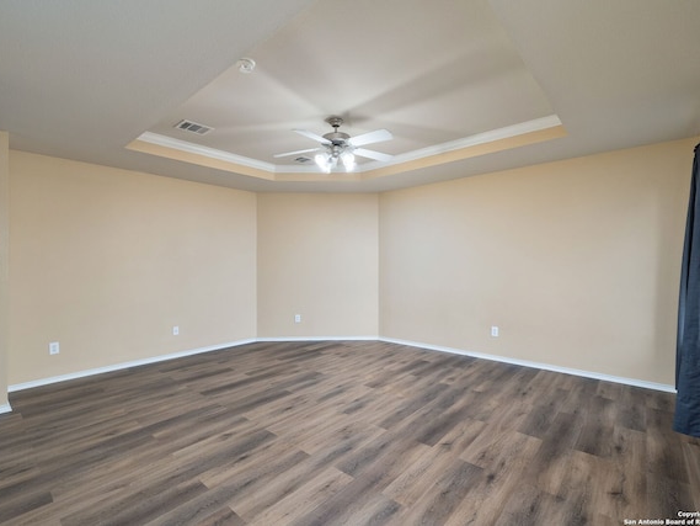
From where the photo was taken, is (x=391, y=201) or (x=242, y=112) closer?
(x=242, y=112)

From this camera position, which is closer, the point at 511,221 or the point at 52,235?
the point at 52,235

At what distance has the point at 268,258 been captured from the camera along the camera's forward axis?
5.64 metres

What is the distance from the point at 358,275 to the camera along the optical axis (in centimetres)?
573

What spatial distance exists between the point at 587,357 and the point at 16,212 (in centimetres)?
625

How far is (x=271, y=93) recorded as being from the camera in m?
2.77

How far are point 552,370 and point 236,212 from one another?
189 inches

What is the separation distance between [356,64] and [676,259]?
11.7 feet

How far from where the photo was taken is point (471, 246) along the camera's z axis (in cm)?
478

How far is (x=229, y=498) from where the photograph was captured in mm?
1890

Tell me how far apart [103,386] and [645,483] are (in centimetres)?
452

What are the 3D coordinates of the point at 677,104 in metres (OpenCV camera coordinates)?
(2.41, -1.17, 2.64)

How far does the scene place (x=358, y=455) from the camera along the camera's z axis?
2340 mm

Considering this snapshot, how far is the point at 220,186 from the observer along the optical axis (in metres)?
5.10

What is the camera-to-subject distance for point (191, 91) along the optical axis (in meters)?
2.35

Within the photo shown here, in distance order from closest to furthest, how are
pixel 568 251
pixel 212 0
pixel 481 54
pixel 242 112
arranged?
pixel 212 0, pixel 481 54, pixel 242 112, pixel 568 251

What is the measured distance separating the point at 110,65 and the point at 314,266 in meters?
3.96

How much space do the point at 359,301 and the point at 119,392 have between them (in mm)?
3491

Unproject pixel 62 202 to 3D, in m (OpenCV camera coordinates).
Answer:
(-3.17, -0.66, 3.65)

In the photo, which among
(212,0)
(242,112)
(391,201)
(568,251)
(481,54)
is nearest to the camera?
(212,0)

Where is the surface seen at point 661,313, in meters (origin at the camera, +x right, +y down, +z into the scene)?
(3.08, 0.50, 3.55)

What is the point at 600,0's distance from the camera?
5.23ft

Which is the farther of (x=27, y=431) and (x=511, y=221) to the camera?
(x=511, y=221)
